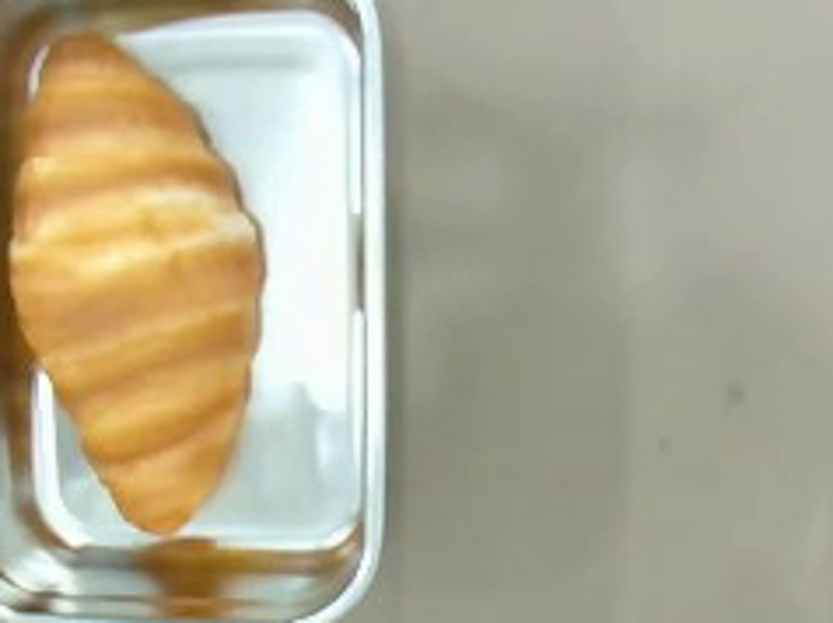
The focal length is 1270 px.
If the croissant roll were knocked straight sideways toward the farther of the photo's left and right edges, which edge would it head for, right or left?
Right
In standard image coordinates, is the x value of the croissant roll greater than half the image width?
No
